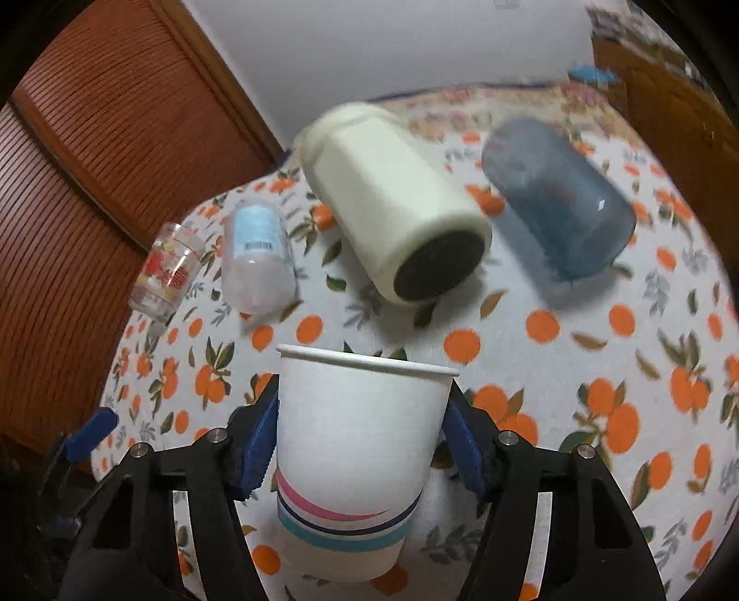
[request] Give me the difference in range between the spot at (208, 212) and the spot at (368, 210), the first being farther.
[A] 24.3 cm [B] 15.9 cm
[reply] A
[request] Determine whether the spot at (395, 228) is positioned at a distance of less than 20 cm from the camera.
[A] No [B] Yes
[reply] B
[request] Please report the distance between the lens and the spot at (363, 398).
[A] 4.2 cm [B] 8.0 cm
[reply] B
